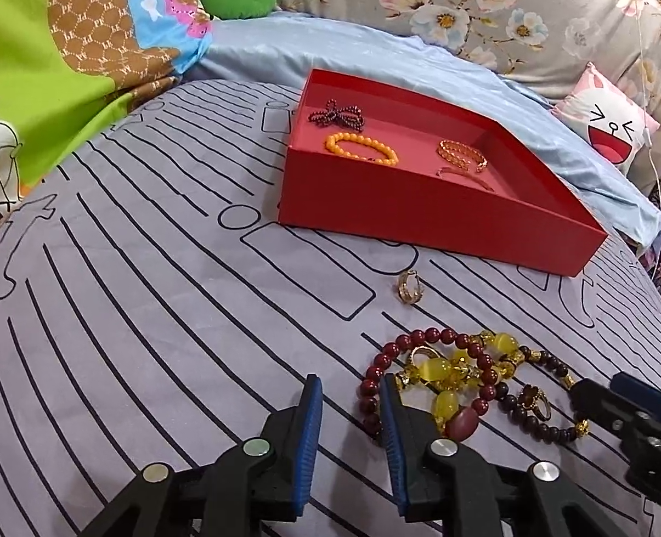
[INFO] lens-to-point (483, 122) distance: 0.369 meters.
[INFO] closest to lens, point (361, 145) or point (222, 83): Point (361, 145).
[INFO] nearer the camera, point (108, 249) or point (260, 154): Point (108, 249).
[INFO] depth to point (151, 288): 0.146 meters.
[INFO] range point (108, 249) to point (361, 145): 0.237 meters.
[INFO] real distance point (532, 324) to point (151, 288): 0.218 meters.
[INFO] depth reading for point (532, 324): 0.184 meters.
